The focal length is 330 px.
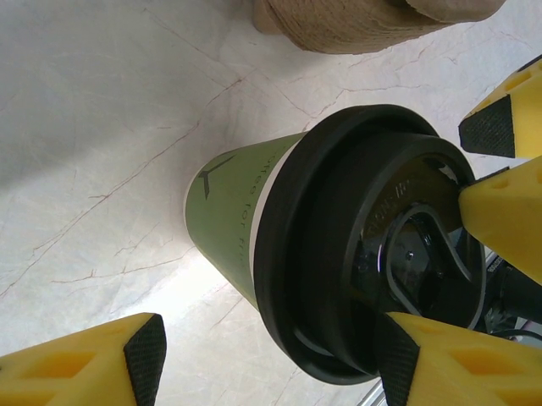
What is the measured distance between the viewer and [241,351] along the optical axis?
0.700 feet

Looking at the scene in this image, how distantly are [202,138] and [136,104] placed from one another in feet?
0.122

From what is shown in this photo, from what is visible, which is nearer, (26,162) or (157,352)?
(157,352)

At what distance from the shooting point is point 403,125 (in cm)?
11.3

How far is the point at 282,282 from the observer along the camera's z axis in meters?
0.090

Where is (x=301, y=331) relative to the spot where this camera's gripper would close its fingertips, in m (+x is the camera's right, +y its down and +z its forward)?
(0.009, 0.001, 0.002)

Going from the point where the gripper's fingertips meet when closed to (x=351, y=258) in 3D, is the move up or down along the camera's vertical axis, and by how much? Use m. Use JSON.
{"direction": "up", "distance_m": 0.022}

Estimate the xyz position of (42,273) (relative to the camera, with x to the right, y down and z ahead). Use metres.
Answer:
(-0.101, 0.032, 0.149)

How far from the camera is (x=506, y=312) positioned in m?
0.378

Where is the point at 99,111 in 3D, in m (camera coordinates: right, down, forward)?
(-0.078, -0.043, 0.154)

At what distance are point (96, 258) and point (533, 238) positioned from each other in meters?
0.171

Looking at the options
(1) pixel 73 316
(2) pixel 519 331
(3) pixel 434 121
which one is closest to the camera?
(1) pixel 73 316

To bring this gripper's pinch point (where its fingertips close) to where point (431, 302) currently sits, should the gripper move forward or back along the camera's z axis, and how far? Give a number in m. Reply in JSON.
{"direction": "forward", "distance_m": 0.019}

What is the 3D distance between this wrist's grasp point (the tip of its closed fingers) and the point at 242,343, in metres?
0.133

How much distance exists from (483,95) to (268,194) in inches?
13.52

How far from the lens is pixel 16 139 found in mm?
138

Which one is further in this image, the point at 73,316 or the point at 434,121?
the point at 434,121

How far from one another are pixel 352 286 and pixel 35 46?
0.157m

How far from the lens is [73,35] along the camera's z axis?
14.4 centimetres

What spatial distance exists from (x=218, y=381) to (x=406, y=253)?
158 millimetres

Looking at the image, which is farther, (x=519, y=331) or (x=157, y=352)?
(x=519, y=331)

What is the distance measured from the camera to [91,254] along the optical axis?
159mm

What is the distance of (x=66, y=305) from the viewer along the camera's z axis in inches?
6.15

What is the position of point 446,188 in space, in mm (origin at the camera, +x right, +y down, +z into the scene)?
(59, -5, 108)

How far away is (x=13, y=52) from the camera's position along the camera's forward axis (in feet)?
0.442

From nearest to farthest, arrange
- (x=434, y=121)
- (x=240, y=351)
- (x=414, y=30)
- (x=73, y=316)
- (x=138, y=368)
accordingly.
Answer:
(x=138, y=368), (x=414, y=30), (x=73, y=316), (x=240, y=351), (x=434, y=121)

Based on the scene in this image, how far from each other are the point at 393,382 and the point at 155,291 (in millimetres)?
134
